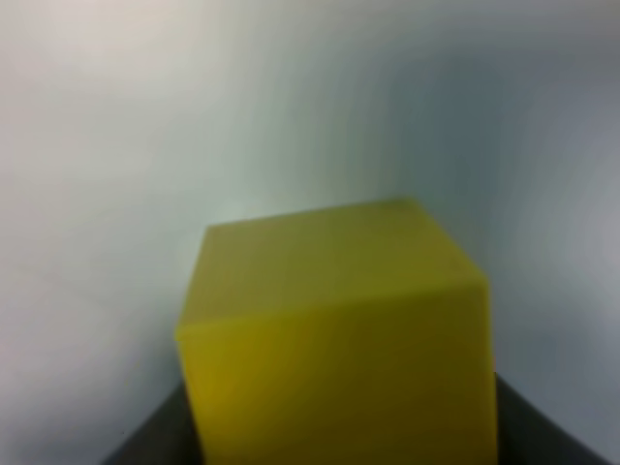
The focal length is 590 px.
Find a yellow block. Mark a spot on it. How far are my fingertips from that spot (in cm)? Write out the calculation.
Where the fingertips would meet: pixel (324, 380), depth ≈ 12.0 cm
Yellow block: pixel (339, 330), depth ≈ 7.8 cm
Ahead = object depth - fingertip depth = 7.8 - 12.0 = -4.2 cm
Right of the fingertips ≈ 0.1 cm
Down from the fingertips ≈ -1.7 cm
Straight-line distance = √(ahead² + right² + down²) = √((-4.2)² + 0.1² + (-1.7)²) = 4.5 cm
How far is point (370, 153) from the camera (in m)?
0.112
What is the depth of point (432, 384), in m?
0.082
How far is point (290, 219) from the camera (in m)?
0.111
